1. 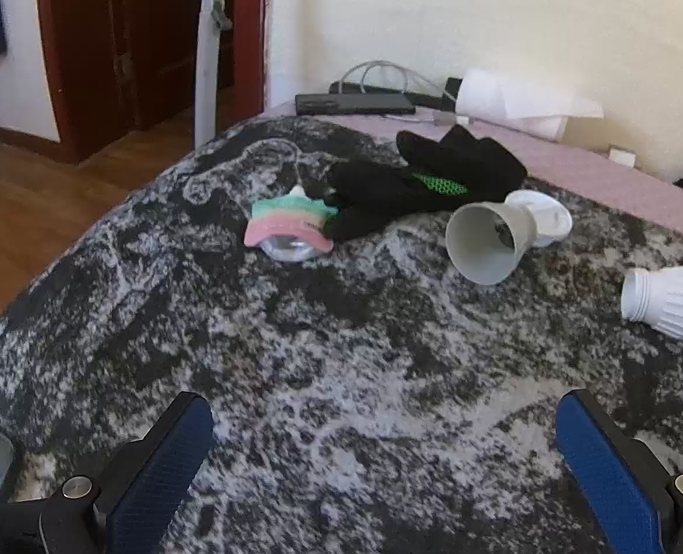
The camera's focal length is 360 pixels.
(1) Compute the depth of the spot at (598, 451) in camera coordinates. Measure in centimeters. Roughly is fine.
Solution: 7
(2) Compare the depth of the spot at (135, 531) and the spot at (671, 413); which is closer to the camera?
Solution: spot at (135, 531)
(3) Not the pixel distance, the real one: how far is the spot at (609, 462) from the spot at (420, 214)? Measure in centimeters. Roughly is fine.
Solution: 26
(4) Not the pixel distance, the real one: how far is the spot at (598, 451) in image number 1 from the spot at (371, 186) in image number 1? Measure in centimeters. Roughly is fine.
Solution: 25
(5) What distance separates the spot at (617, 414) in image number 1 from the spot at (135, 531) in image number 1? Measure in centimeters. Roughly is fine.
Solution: 25
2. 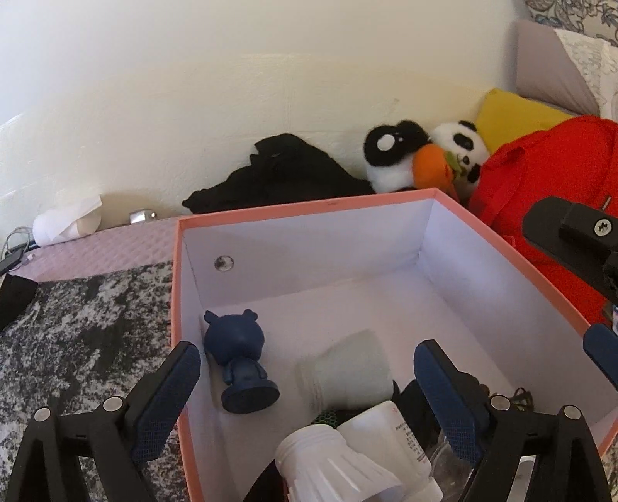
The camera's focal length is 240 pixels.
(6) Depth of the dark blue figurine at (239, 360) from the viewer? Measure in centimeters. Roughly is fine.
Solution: 22
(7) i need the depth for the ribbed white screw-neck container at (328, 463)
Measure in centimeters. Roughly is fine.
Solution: 10
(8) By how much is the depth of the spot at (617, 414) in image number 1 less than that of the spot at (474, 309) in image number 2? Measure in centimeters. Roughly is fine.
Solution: 7
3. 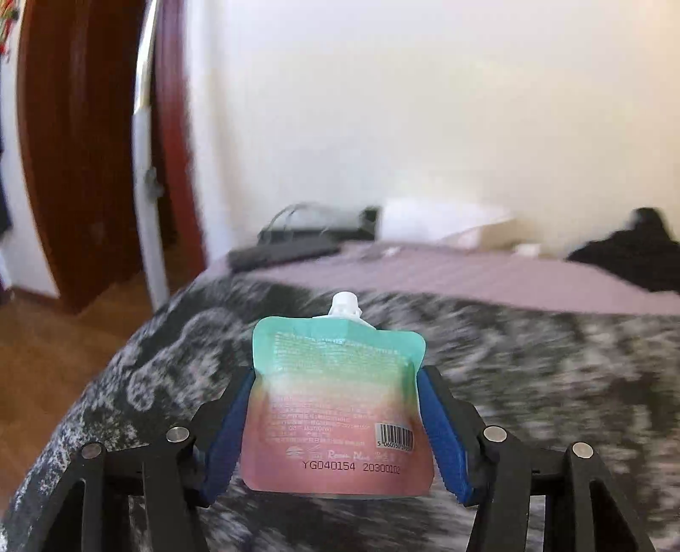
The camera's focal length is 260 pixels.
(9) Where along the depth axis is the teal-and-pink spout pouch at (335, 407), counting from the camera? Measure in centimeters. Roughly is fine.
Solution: 9
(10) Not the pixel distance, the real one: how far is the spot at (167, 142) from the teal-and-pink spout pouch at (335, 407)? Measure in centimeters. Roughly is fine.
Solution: 74
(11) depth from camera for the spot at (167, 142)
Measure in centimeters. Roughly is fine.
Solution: 53
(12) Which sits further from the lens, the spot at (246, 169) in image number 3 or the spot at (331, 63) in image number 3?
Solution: spot at (246, 169) in image number 3
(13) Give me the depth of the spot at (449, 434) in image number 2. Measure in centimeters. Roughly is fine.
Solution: 6
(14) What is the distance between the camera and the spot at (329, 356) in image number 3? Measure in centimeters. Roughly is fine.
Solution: 11
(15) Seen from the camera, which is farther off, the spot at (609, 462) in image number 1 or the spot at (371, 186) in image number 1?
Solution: spot at (371, 186) in image number 1
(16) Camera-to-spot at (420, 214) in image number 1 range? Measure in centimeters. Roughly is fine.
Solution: 31
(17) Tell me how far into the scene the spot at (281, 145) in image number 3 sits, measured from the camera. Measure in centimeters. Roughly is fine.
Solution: 50
